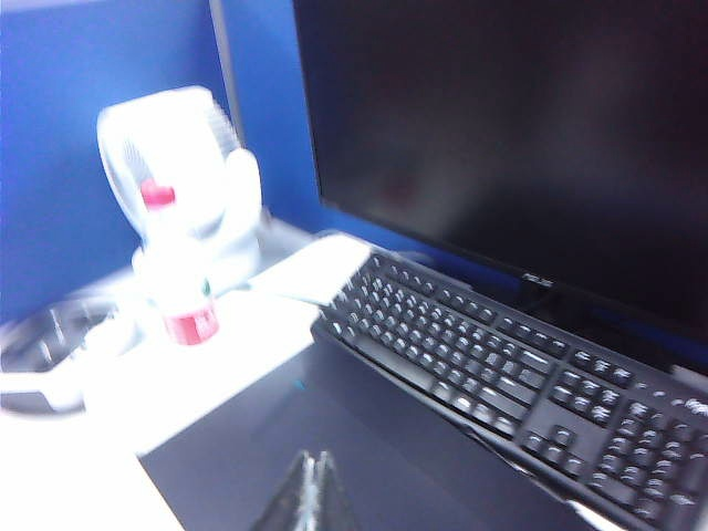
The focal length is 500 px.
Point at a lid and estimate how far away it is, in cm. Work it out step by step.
Location: (158, 196)
Edges: (143, 197), (172, 187)
Apparent size = sqrt((172 - 143)^2 + (197 - 187)^2) = 31 px
True size ≈ 3.0 cm
Distance from the camera = focal length * true size / apparent size = 500 * 3.0 / 31 = 48.4 cm
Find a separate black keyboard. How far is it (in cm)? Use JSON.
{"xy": [611, 431], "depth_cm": 46.5}
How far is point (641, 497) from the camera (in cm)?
42.6
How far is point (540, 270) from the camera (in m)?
0.485
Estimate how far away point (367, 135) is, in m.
0.554
